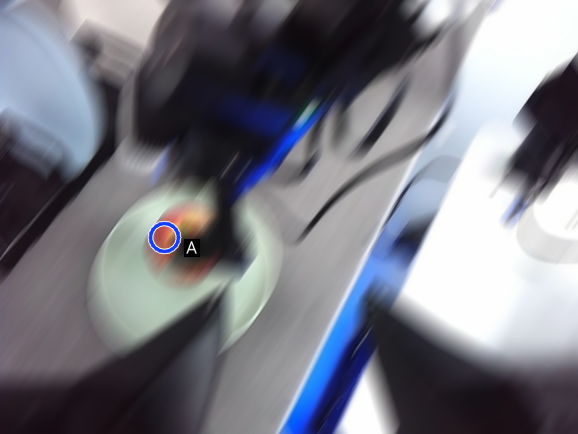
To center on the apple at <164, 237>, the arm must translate left.
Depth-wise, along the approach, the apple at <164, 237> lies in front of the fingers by 28.9 cm.
